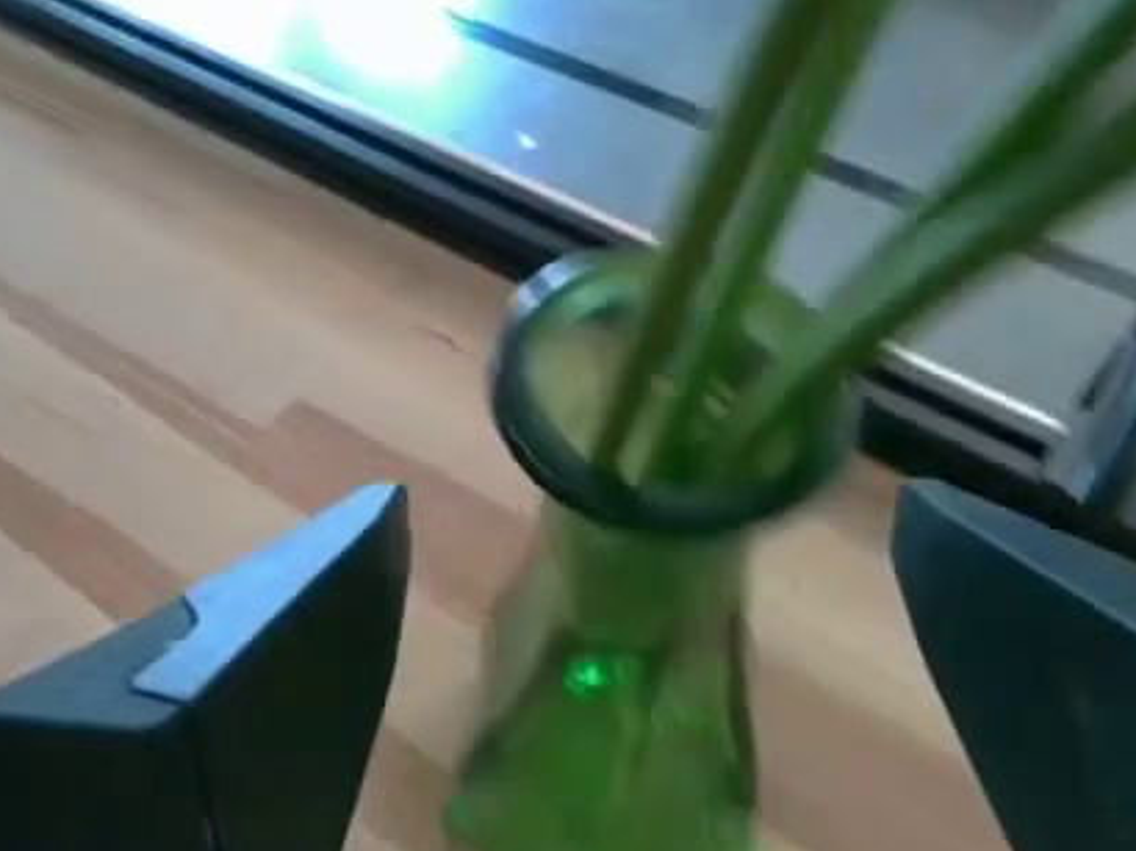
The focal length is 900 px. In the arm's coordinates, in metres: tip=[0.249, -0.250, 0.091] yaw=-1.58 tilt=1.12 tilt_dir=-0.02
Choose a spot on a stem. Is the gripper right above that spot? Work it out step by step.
Stem: at (946, 248)
Where the gripper would land: (667, 516)
Error right in the picture ≈ 0.021 m
Error up in the picture ≈ 0.001 m
Picture right, in the arm's axes = (cos(yaw), sin(yaw)) = (cos(-1.58), sin(-1.58)) = (-0.009, -1.000)
Picture up, in the arm's axes = (-sin(yaw), cos(yaw)) = (1.000, -0.009)
Move = error right × picture right + error up × picture up = 0.021 × (-0.009, -1.000) + 0.001 × (1.000, -0.009) = (0.001, -0.021) m
Target = tip + move = (0.249, -0.250) + (0.001, -0.021) = (0.250, -0.271) m
Length of the move = √(0.001² + (-0.021)²) = 0.021 m
Lined up (within 0.02 m)? 0.021 ≥ 0.02, so no
